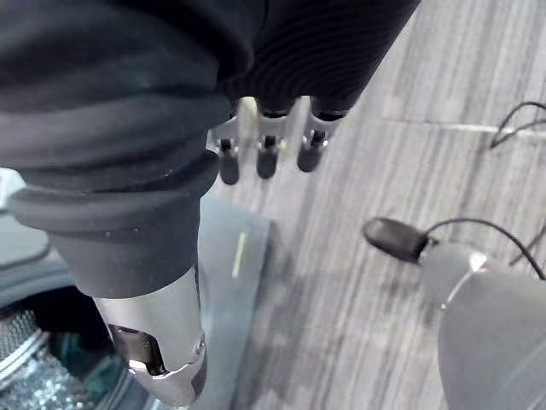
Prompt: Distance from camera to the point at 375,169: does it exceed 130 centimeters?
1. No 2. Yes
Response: 1

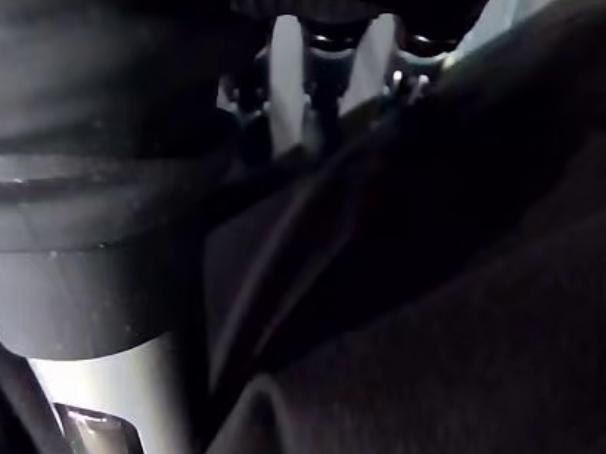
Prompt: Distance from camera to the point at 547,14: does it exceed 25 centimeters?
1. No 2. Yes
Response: 1

